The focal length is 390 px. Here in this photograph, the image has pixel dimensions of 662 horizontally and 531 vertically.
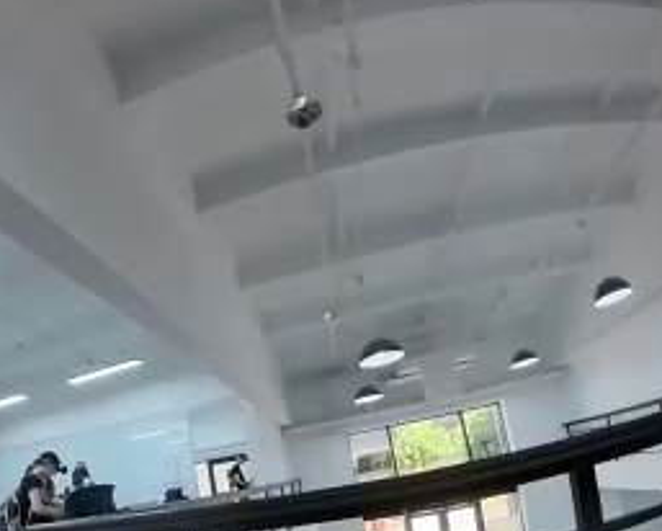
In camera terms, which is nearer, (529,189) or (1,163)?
(1,163)

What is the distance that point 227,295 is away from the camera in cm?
432.3

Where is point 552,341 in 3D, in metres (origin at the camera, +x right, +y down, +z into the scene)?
(4.208, 1.171, 7.338)

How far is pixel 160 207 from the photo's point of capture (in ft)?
8.995

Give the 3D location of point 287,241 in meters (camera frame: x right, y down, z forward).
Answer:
(-0.522, -0.308, 4.940)

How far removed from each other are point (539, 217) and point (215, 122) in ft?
14.052

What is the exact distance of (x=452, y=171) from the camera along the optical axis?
4.619 m

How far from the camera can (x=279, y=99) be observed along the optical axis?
3220 millimetres

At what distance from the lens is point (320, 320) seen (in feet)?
19.748

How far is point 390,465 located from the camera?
5759 mm

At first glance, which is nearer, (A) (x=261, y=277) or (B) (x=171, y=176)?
(B) (x=171, y=176)

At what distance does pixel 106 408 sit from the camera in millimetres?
5025

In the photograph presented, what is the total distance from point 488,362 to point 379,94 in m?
5.208

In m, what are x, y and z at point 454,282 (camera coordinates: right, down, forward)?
(1.899, 0.205, 6.333)

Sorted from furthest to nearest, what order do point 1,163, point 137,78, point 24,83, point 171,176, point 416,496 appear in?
point 171,176 > point 137,78 > point 24,83 > point 1,163 > point 416,496

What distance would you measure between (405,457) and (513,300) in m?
3.284

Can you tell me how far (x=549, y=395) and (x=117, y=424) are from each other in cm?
752.0

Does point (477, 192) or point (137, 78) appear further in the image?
point (477, 192)

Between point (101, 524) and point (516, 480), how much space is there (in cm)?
108.4

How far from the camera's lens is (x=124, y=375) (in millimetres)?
5221

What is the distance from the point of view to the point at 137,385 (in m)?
5.303

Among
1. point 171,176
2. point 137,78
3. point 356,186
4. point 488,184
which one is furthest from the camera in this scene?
point 488,184

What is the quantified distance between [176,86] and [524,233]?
4.986 metres
